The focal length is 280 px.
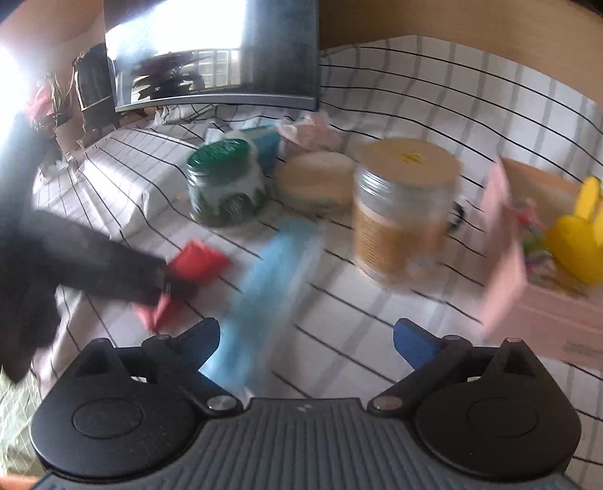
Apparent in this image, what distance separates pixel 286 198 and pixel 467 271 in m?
0.200

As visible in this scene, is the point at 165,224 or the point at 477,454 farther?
the point at 165,224

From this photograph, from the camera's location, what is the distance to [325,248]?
0.898ft

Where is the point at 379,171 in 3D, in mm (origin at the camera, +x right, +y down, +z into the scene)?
(48, -54, 167)

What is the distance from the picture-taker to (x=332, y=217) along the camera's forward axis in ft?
0.977

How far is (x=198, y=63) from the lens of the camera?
1.205ft

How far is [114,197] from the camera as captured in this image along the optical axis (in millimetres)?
378

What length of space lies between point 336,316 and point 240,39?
377mm

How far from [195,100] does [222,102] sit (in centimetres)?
9.0

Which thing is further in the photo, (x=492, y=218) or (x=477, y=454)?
(x=492, y=218)

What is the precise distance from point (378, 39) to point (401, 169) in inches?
11.56

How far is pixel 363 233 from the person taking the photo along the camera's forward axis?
20.7 cm

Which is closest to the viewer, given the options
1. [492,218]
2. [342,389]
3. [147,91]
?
[342,389]

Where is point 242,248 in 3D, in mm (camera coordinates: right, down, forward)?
(-62, -10, 283)

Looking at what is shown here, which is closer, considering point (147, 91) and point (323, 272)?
point (323, 272)

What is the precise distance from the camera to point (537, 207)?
0.235 m

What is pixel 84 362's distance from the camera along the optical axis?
0.205ft

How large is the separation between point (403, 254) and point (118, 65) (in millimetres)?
878

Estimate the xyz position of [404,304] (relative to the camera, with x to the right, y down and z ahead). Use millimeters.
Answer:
(84, 38, 221)

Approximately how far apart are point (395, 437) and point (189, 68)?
0.553m

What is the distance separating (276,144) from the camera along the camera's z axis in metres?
0.332

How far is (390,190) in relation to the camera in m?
0.165

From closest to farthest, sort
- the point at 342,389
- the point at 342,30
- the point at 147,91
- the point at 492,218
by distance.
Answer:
the point at 342,389 < the point at 492,218 < the point at 342,30 < the point at 147,91
